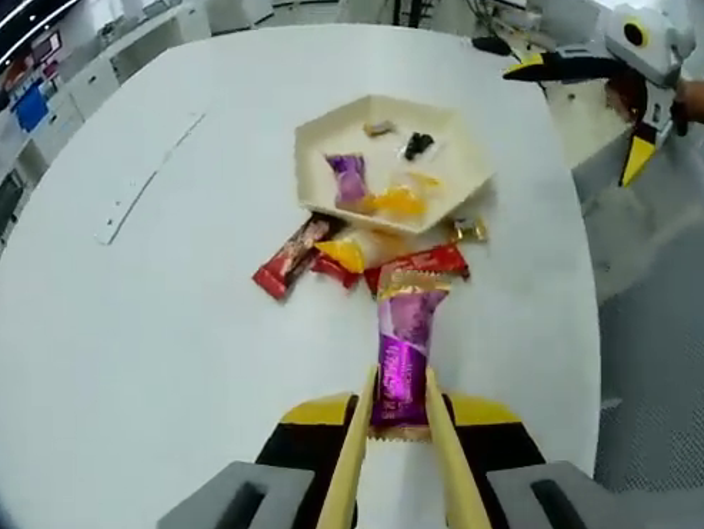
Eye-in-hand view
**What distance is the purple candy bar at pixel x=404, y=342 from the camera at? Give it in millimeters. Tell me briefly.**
I'd say 135 millimeters.

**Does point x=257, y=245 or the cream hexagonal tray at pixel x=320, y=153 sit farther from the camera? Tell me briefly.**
The cream hexagonal tray at pixel x=320, y=153 is deeper.

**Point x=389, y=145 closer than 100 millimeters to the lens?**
no

